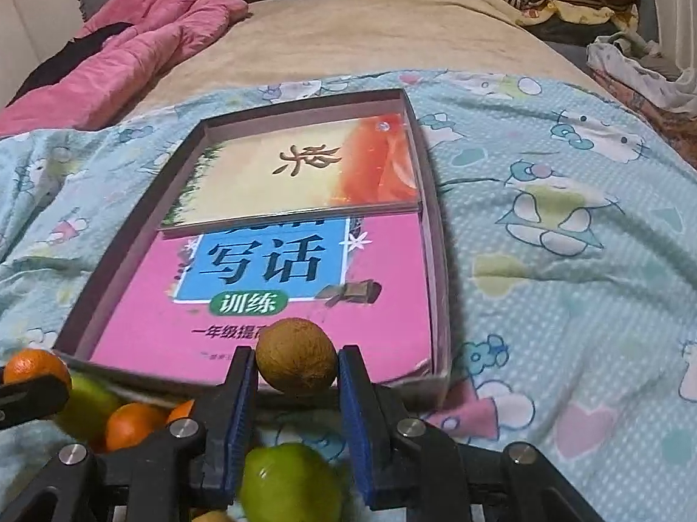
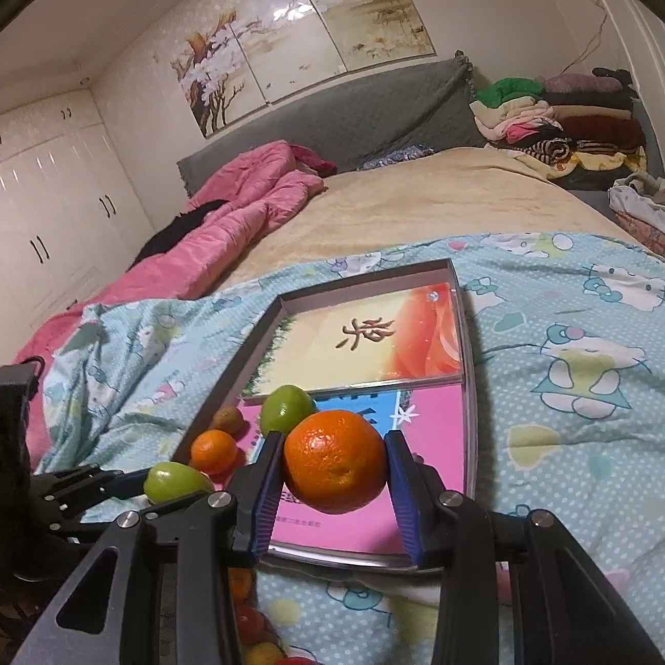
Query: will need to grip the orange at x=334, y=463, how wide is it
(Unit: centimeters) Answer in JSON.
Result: {"estimate_cm": 3.5}
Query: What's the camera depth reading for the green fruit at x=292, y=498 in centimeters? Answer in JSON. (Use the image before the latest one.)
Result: {"estimate_cm": 12.5}
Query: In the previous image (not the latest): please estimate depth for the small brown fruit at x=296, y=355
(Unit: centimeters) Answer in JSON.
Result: {"estimate_cm": 10.9}
